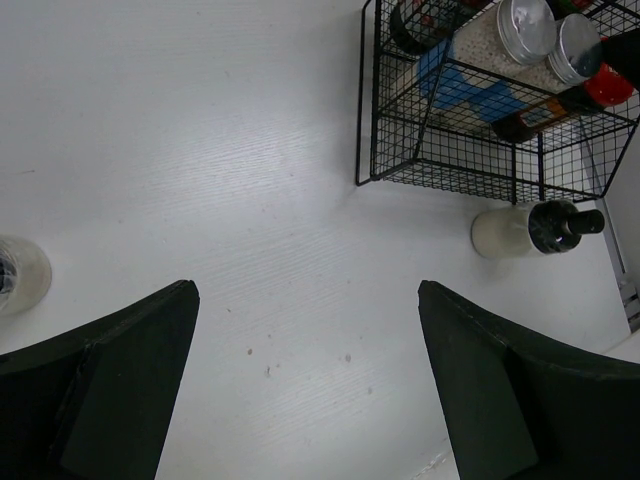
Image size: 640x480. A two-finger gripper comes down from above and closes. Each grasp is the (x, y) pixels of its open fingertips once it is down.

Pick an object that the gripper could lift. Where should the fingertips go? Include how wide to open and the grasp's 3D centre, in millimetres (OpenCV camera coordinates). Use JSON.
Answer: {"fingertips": [[560, 187], [573, 260]], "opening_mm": 77, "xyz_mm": [255, -23, 405]}

